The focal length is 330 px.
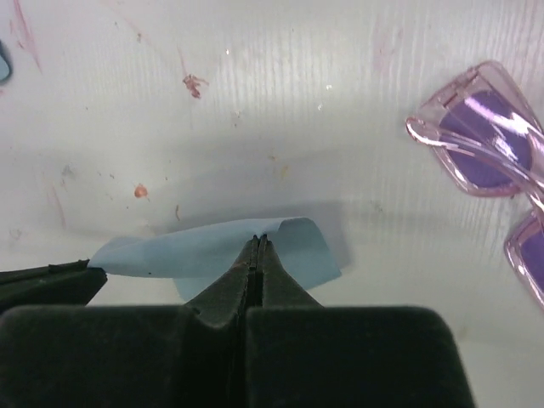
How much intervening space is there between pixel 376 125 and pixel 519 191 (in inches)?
3.13

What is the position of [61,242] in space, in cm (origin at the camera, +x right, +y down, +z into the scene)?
(-19.5, 3.4, 30.2)

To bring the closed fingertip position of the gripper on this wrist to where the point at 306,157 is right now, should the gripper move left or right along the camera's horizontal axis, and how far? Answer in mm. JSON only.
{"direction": "right", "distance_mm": 25}

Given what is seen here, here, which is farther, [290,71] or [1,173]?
[1,173]

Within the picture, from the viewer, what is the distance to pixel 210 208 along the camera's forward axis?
236 mm

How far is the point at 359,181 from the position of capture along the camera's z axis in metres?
0.196

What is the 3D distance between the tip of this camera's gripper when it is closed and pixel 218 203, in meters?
0.093

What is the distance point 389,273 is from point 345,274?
27 millimetres

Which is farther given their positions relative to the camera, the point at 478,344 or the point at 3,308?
the point at 478,344

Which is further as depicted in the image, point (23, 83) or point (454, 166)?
point (23, 83)

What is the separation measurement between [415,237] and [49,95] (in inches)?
11.25

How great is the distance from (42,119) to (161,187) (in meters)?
0.121

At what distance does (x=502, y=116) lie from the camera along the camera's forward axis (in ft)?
0.529

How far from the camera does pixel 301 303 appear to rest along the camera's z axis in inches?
3.19

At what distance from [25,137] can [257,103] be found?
0.706 ft

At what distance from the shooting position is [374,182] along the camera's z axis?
19.3cm

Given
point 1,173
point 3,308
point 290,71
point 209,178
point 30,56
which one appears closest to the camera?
point 3,308

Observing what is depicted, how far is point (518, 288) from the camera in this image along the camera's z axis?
182 mm

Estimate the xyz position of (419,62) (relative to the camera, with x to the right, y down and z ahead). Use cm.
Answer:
(7.4, -7.3, 16.8)

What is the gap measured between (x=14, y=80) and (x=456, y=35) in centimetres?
31.7

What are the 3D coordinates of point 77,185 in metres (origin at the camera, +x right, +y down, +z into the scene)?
(-0.164, -0.017, 0.275)

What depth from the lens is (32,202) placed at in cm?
30.0

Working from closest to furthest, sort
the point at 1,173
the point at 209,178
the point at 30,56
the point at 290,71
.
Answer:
1. the point at 290,71
2. the point at 209,178
3. the point at 30,56
4. the point at 1,173

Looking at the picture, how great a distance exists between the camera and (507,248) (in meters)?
0.178

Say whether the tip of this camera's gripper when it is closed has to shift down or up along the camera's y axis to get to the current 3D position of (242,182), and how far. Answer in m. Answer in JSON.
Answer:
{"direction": "up", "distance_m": 0.035}

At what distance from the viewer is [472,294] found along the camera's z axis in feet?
0.629

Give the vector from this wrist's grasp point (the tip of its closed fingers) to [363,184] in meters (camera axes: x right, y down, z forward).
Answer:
(0.058, -0.032, 0.047)
